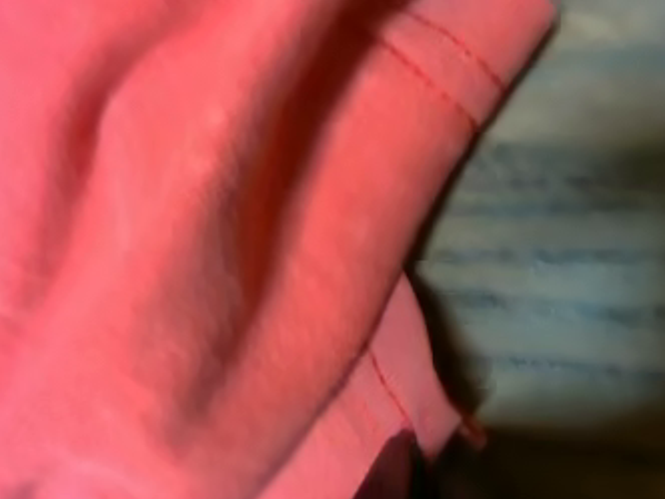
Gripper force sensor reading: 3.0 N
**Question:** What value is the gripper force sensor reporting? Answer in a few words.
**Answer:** 3.0 N

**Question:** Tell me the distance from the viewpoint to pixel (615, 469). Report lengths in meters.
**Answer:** 0.086m

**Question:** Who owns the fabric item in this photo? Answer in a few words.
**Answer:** Can't tell from the photo.

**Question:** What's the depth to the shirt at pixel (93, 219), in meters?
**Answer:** 0.123m

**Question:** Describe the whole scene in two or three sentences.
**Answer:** A close-up view shows folded pinkish-red fabric with lines of darker red stitching near its hems. To the right is a blurry grey-green surface with faint darker horizontal lines. A dark shape pokes in at the bottom edge, and the lower right corner is in shadow.

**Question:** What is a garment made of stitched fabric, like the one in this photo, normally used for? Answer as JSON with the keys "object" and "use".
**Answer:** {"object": "garment", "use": "being worn on the body as clothing"}

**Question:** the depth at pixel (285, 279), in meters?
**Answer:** 0.105m

